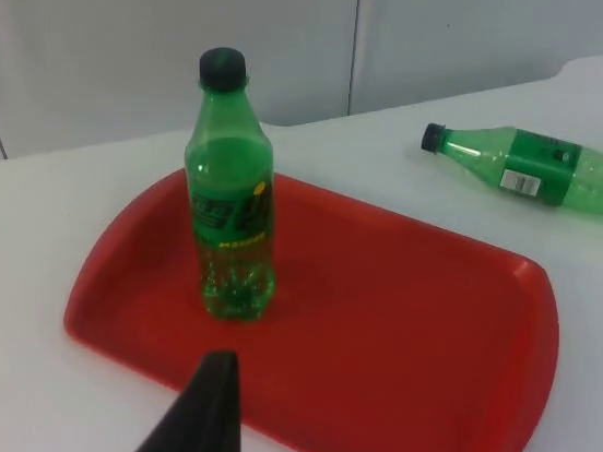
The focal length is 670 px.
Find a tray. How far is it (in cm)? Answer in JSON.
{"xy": [397, 309], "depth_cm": 56.7}
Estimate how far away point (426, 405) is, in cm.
50.3
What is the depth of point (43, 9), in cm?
61.7
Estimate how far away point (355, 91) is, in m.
0.790
